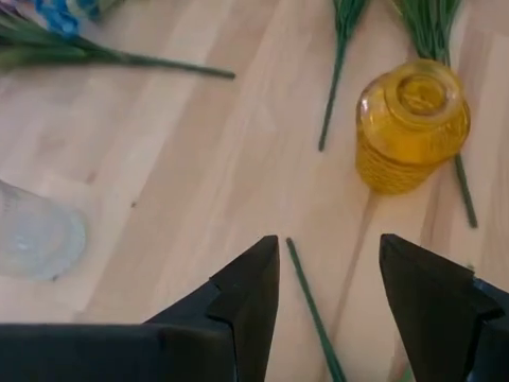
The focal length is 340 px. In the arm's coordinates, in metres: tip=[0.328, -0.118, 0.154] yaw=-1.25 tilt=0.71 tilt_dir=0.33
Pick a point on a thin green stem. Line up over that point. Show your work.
Thin green stem: at (312, 308)
Going straight down, the gripper lands at: (312, 293)
Gap right in the image ≈ 0.000 m
Gap up in the image ≈ -0.010 m
Image right, in the arm's axes = (cos(yaw), sin(yaw)) = (cos(-1.25), sin(-1.25)) = (0.315, -0.949)
Image up, in the arm's axes = (-sin(yaw), cos(yaw)) = (0.949, 0.315)
Move = gap right * image right + gap up * image up = 0.000 * (0.315, -0.949) + (-0.010) * (0.949, 0.315) = (-0.009, -0.003) m
New position = tip + move = (0.328, -0.118) + (-0.009, -0.003) = (0.319, -0.121) m
Length of the move = sqrt((-0.009)^2 + (-0.003)^2) = 0.009 m
Already lined up (within 0.02 m)? 0.009 < 0.02, so yes
